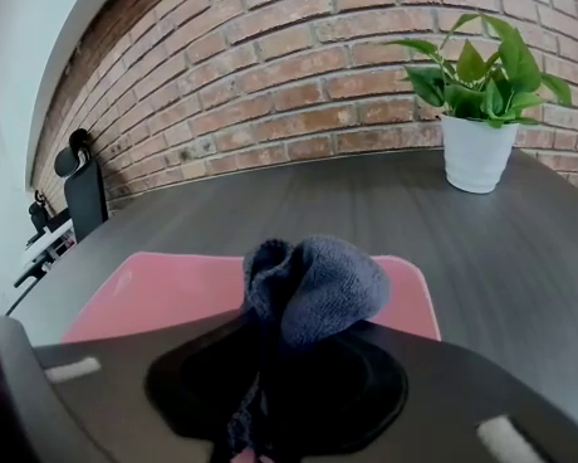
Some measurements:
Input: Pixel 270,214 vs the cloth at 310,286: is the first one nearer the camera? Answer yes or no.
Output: no
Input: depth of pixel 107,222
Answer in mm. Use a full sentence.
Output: The distance between the lens and pixel 107,222 is 488 millimeters.
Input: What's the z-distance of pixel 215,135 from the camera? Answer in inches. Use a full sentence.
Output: The distance from the camera to pixel 215,135 is 17.5 inches.
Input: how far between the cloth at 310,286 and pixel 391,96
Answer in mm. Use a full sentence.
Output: The estimated distance from pixel 391,96 to the cloth at 310,286 is 412 millimeters.
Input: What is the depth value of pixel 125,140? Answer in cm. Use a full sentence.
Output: The range from the camera to pixel 125,140 is 52.0 centimeters.
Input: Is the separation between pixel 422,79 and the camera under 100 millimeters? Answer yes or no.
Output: no
